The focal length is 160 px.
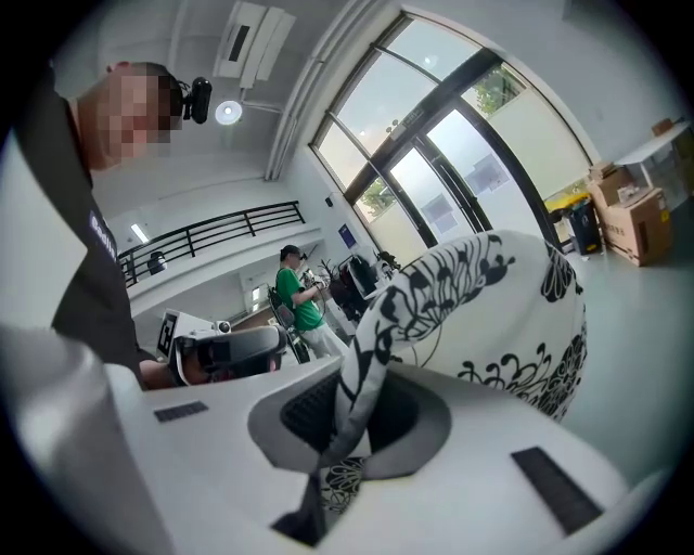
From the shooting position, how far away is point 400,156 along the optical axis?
2156 millimetres

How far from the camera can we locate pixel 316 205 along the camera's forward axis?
348.0cm

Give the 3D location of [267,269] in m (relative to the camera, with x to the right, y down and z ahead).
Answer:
(-2.126, -0.140, 3.953)

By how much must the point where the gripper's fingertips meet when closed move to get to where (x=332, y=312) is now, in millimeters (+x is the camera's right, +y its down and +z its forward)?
(-397, 845, 3666)

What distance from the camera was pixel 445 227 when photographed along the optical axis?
2.167 meters

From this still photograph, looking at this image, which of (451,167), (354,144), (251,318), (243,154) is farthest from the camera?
(251,318)

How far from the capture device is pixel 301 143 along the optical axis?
10.102 feet

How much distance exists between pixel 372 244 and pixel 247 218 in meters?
2.727

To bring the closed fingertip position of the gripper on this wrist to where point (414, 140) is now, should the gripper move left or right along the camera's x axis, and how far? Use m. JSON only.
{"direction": "right", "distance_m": 0.962}

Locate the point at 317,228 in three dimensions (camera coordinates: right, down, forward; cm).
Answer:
(-74.4, -107.5, 363.4)

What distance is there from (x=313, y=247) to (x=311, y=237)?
0.608 meters

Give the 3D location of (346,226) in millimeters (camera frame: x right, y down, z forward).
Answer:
(-59, -951, 3097)

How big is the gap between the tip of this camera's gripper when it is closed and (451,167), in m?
2.609

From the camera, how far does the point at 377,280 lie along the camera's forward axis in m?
2.722

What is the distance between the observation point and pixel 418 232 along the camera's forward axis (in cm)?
251.6

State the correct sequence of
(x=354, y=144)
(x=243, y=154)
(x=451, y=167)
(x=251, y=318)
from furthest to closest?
(x=251, y=318) → (x=243, y=154) → (x=354, y=144) → (x=451, y=167)

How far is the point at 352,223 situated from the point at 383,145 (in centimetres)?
145.1

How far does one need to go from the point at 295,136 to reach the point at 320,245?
2711mm

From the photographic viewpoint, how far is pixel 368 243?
2988mm

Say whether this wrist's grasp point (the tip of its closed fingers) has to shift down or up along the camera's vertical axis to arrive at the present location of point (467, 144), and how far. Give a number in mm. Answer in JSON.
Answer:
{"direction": "up", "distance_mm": 1719}

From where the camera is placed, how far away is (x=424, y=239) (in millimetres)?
2401

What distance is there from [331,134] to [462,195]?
294.8cm

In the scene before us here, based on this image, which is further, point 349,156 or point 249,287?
point 249,287

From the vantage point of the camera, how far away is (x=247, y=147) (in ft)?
10.383

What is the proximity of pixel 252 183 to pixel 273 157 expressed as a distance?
0.868m

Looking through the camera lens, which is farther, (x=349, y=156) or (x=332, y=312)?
(x=332, y=312)
